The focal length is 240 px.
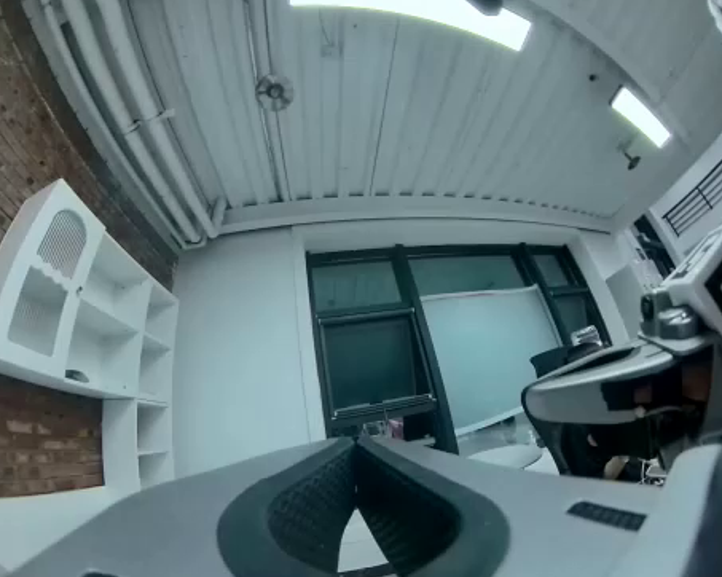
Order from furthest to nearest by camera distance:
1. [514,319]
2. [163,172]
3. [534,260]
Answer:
[534,260], [514,319], [163,172]

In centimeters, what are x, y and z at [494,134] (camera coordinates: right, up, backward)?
(109.4, 130.4, -173.1)

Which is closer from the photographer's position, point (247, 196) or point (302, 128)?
point (302, 128)

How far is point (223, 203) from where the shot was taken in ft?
5.944

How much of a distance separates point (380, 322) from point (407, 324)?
0.810ft

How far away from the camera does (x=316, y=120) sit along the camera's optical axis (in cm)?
150.2

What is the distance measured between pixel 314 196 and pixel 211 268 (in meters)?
1.056

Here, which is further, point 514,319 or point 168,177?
point 514,319

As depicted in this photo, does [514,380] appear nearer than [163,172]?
No

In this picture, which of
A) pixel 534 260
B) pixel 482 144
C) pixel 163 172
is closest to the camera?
pixel 163 172

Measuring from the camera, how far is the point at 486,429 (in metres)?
1.660

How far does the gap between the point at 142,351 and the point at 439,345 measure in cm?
215.0

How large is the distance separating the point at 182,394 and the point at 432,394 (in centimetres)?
181.0

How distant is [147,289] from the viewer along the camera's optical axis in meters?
0.998

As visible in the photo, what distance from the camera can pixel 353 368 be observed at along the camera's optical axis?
6.158 ft

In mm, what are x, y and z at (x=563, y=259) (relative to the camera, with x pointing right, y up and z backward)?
(2790, 496, -2813)

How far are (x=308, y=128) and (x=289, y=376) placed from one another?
169.2 centimetres

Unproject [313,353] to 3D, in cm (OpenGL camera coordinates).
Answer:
(-31.5, -42.0, -151.6)

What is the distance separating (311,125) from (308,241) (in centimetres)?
93.8

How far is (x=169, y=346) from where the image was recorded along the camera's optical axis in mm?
1107

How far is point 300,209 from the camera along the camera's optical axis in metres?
1.986

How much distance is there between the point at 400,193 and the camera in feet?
7.214

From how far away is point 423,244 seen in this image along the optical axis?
2478 millimetres
